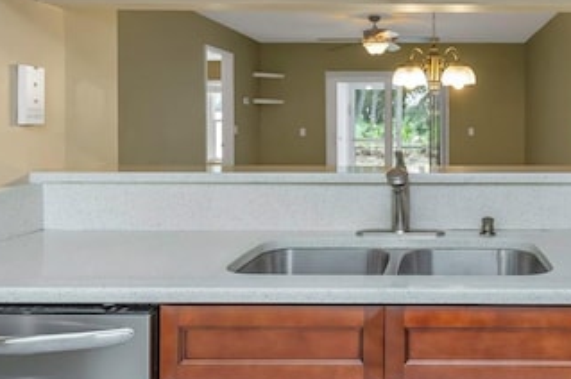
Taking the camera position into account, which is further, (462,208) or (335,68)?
(335,68)

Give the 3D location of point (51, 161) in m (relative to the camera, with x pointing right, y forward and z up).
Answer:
(-0.73, 2.13, 0.10)

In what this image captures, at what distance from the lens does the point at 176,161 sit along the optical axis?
5.05m

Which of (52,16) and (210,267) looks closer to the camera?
(210,267)

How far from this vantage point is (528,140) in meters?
7.76

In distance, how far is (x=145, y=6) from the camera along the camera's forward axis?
202 cm

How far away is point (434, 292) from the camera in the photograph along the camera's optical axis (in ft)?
4.10

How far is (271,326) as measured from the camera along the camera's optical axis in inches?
52.0

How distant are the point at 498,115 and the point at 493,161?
0.65m

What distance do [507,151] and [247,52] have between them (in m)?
3.75

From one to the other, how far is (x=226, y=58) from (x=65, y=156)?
4.88 m

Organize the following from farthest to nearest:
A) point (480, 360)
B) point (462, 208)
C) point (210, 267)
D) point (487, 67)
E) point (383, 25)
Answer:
1. point (487, 67)
2. point (383, 25)
3. point (462, 208)
4. point (210, 267)
5. point (480, 360)

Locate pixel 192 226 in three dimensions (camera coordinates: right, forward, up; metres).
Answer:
(-0.27, 2.00, -0.11)

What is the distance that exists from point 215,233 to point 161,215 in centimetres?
20

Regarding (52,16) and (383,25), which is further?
(383,25)

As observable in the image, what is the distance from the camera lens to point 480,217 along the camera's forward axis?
1.83 m

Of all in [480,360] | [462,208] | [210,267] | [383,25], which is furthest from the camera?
[383,25]

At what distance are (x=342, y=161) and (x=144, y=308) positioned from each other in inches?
300

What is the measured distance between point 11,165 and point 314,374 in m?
1.16

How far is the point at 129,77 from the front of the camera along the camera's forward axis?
4.21 meters

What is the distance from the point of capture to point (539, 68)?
6.78m

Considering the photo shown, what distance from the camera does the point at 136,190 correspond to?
6.68 feet

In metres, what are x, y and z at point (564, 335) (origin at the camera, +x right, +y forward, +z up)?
(0.57, 1.22, -0.30)
